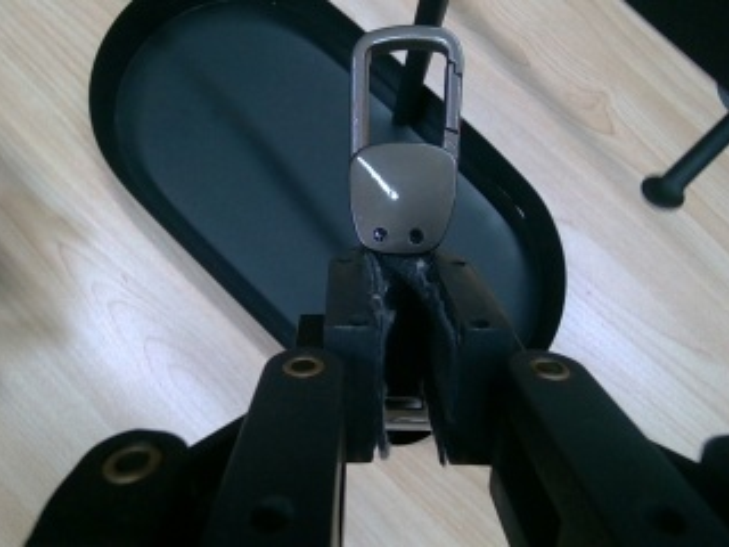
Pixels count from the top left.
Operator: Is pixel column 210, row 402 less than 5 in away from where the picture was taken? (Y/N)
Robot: N.
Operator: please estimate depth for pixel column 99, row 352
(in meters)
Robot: The camera is 0.277 m from pixel column 99, row 352.
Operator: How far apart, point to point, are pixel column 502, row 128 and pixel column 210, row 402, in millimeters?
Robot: That's roughly 236 mm.
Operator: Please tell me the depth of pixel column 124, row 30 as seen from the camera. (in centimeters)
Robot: That's 27.7 cm.
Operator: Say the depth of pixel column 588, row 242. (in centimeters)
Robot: About 29.8 cm from the camera.
